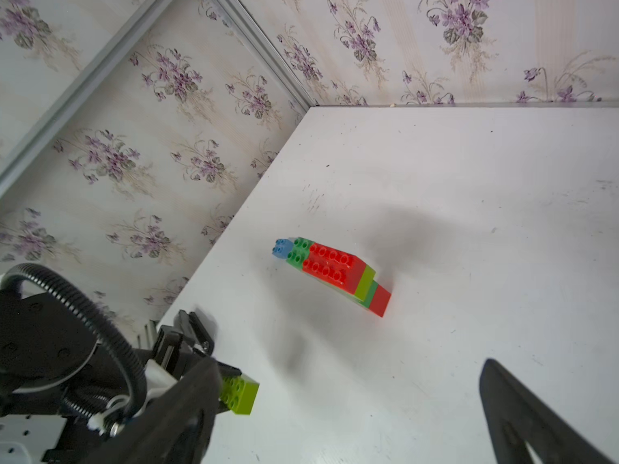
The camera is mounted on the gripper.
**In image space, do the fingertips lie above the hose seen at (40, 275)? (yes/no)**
no

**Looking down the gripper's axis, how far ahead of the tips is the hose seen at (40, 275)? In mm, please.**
78

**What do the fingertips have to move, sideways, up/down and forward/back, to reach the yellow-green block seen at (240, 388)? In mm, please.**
left: 119; down: 214; forward: 136

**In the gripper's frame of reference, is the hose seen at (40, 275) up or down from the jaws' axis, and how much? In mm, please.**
down: 21

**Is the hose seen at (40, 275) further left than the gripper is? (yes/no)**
yes

